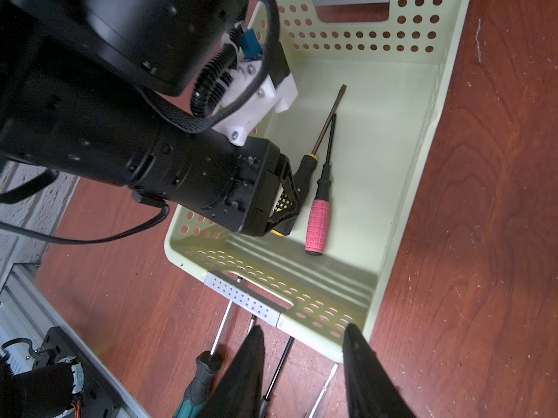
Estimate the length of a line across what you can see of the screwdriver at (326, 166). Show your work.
True size ≈ 15.7 cm
Edge pixels: (314, 255), (333, 115)
Size in pixels = √((333 − 314)² + (255 − 115)²) = 141 px
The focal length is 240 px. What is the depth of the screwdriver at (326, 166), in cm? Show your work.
Distance from the camera = focal length × true size ÷ size in pixels = 240 × 15.7 ÷ 141 = 26.7 cm
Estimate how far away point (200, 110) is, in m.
0.15
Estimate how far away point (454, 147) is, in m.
0.24
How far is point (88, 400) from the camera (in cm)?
32.9
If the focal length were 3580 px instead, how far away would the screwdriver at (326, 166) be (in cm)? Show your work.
Distance from the camera = focal length × true size ÷ size in pixels = 3580 × 15.7 ÷ 141 = 398.6 cm
